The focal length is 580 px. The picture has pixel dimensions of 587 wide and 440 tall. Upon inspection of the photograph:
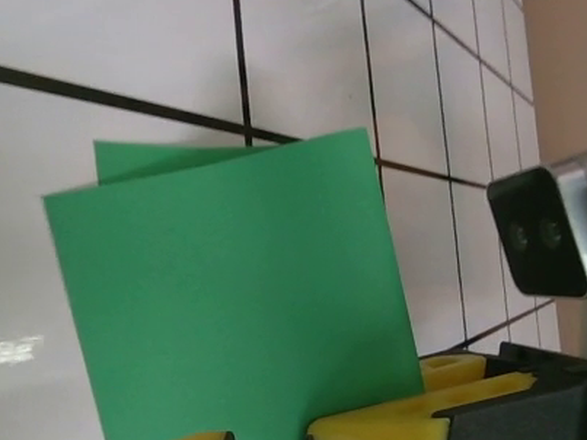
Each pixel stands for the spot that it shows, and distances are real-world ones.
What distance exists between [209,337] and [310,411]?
3.5 centimetres

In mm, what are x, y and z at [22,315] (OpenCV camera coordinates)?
(-57, 20, 116)

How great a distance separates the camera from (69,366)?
0.407ft

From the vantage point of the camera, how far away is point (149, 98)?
6.12 inches

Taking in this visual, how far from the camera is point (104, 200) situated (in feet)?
0.448

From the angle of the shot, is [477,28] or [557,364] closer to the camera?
[557,364]

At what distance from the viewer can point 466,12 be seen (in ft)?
1.429

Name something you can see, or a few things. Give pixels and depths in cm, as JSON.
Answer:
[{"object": "paper", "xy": [238, 276], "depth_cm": 15.2}]

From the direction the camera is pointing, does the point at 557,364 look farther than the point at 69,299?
Yes

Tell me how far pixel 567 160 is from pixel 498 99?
0.338 metres

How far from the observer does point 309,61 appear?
23.1 cm

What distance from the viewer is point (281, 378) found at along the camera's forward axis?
15.3 centimetres

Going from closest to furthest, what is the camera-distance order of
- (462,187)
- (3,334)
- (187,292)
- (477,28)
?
(3,334) → (187,292) → (462,187) → (477,28)

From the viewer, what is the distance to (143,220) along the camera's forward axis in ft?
0.467

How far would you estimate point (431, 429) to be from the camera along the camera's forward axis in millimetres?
135

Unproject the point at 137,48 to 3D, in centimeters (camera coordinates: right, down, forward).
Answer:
(-4.2, -4.6, 15.4)

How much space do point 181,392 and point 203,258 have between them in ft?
0.114

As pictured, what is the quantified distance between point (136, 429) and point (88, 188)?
0.059 meters
